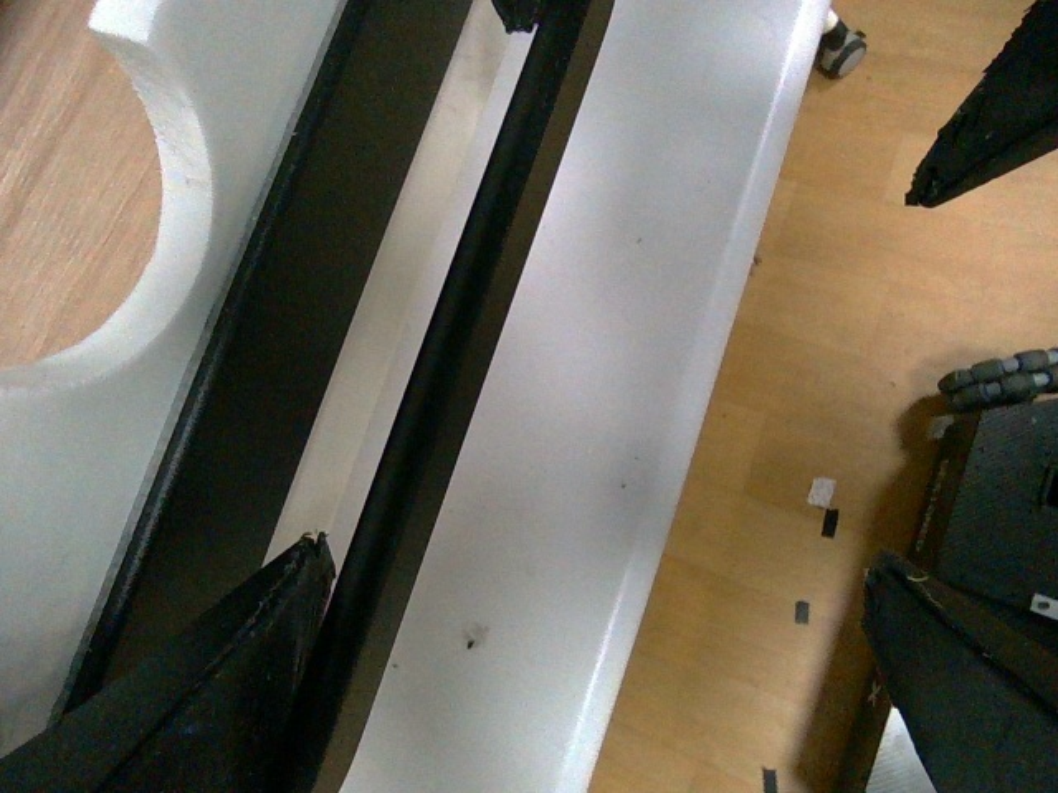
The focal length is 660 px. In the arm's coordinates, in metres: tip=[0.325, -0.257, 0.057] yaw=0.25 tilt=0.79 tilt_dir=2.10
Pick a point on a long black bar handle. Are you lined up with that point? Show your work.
Long black bar handle: pixel (447, 364)
Where the gripper would land, going straight down: (655, 554)
Error right in the picture ≈ -0.017 m
Error up in the picture ≈ 0.025 m
Picture right, in the arm's axes = (cos(yaw), sin(yaw)) = (cos(0.25), sin(0.25)) = (0.969, 0.247)
Picture up, in the arm's axes = (-sin(yaw), cos(yaw)) = (-0.247, 0.969)
Move = error right × picture right + error up × picture up = -0.017 × (0.969, 0.247) + 0.025 × (-0.247, 0.969) = (-0.023, 0.020) m
New position = tip + move = (0.325, -0.257) + (-0.023, 0.020) = (0.302, -0.237) m
Length of the move = √((-0.023)² + 0.020²) = 0.030 m
Lined up (within 0.02 m)? 0.030 ≥ 0.02, so no
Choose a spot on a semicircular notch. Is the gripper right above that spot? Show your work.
Semicircular notch: pixel (91, 397)
Where the gripper would land, going straight down: (655, 554)
Error right in the picture ≈ -0.056 m
Error up in the picture ≈ 0.016 m
Picture right, in the arm's axes = (cos(yaw), sin(yaw)) = (cos(0.25), sin(0.25)) = (0.969, 0.247)
Picture up, in the arm's axes = (-sin(yaw), cos(yaw)) = (-0.247, 0.969)
Move = error right × picture right + error up × picture up = -0.056 × (0.969, 0.247) + 0.016 × (-0.247, 0.969) = (-0.058, 0.002) m
New position = tip + move = (0.325, -0.257) + (-0.058, 0.002) = (0.267, -0.255) m
Length of the move = √((-0.058)² + 0.002²) = 0.058 m
Lined up (within 0.02 m)? 0.058 ≥ 0.02, so no
